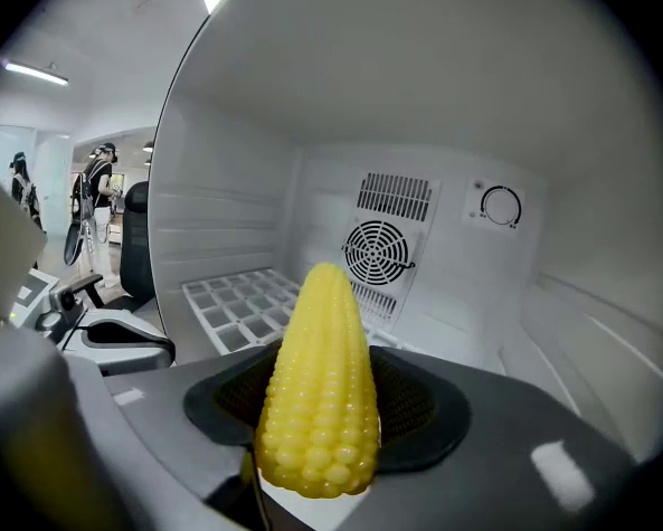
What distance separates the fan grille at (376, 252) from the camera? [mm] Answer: I'd estimate 226 millimeters.
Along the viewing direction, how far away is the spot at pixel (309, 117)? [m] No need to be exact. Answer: Somewhere near 0.16 meters.
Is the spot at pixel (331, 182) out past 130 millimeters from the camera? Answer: Yes
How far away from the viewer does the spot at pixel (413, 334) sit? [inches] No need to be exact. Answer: Roughly 8 inches.
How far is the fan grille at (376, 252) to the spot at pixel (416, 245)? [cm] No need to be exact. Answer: ~5 centimeters
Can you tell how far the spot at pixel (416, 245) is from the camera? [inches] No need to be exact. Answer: Its depth is about 8 inches.
